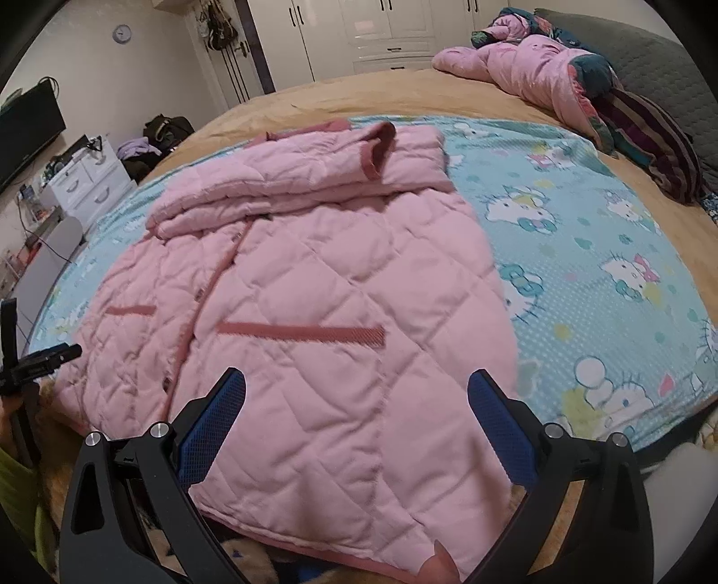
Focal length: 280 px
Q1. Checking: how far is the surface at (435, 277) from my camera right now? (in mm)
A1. 195mm.

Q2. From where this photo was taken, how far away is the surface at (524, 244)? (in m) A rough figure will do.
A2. Its depth is about 0.25m.

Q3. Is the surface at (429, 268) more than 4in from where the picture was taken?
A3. yes

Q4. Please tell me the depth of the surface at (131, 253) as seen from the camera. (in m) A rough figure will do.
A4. 0.35m or so.

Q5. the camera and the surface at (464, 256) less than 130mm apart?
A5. no

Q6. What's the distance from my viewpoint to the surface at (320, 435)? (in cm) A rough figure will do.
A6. It's about 15cm away.

